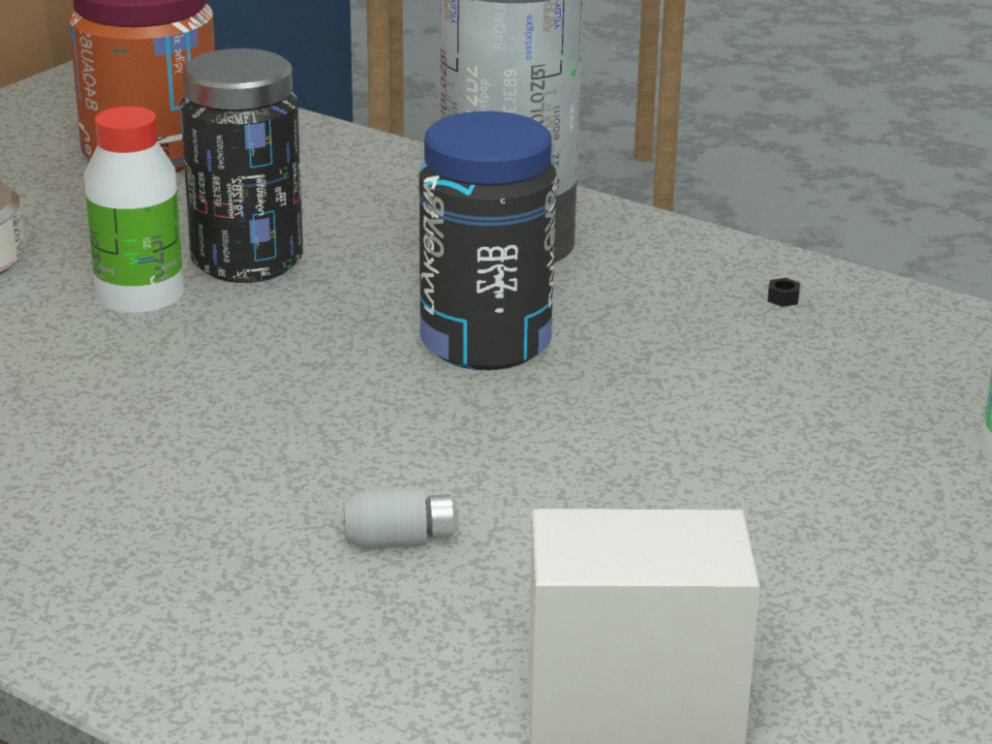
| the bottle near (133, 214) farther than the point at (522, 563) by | 6.7 inches |
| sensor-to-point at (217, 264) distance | 41.8 inches |
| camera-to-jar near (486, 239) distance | 37.3 inches |
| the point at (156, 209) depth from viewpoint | 40.0 inches |
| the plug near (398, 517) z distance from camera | 33.0 inches |
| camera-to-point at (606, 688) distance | 28.2 inches |
